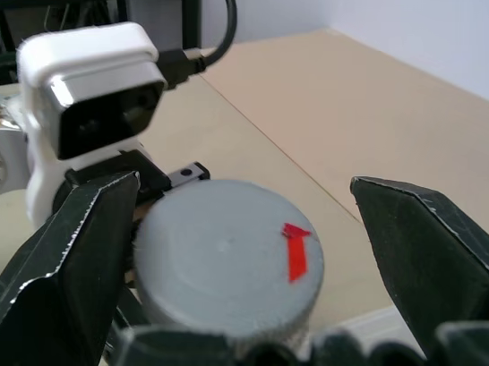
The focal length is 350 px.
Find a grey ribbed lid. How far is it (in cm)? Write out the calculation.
Position in the image: (227, 259)
Opposite edges: (136, 238), (322, 279)
Size in the image = sqrt((322 - 136)**2 + (279 - 238)**2) = 190 px
Real size ~ 4.7 cm
Depth = focal length * real size / size in the image = 350 * 4.7 / 190 = 8.7 cm
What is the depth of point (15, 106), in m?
0.183
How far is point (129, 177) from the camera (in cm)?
9.1
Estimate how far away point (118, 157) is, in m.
0.163
